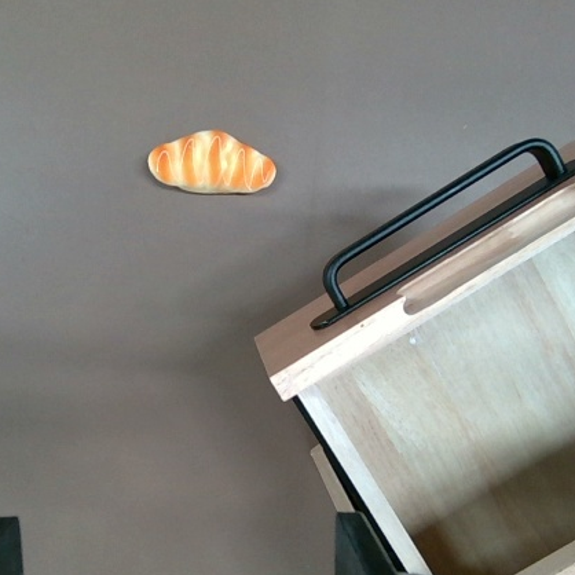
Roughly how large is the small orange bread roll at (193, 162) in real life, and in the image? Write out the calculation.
Real size: about 13.3 cm
Endpoints: (149, 162), (273, 162)
Apparent size = 273 - 149 = 124 px
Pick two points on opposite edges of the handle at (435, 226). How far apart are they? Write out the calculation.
Real size: about 16.6 cm
Endpoints: (327, 294), (556, 151)
Apparent size = sqrt((556 - 327)^2 + (294 - 151)^2) = 270 px
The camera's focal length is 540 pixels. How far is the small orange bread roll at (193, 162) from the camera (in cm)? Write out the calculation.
Depth = focal length * real size / apparent size = 540 * 13.3 / 124 = 57.9 cm
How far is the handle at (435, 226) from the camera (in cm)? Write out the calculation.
Depth = focal length * real size / apparent size = 540 * 16.6 / 270 = 33.2 cm
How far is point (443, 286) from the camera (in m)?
0.305
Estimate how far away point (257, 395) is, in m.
0.619
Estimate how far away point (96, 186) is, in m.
0.586
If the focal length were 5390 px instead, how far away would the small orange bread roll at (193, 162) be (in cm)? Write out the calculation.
Depth = focal length * real size / apparent size = 5390 * 13.3 / 124 = 578.1 cm
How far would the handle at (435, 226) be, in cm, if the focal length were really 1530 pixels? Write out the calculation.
Depth = focal length * real size / apparent size = 1530 * 16.6 / 270 = 94.1 cm
